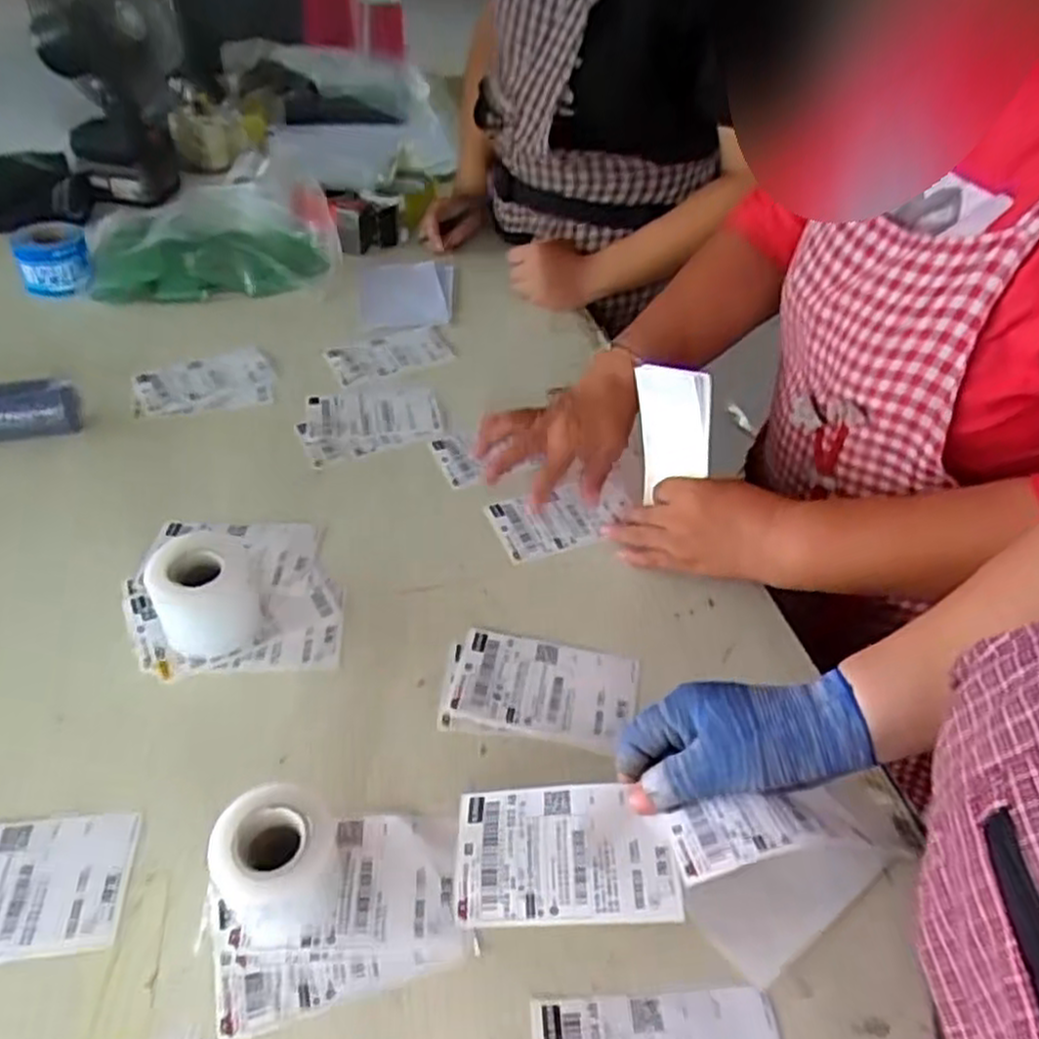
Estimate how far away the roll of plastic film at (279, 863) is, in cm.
42.5
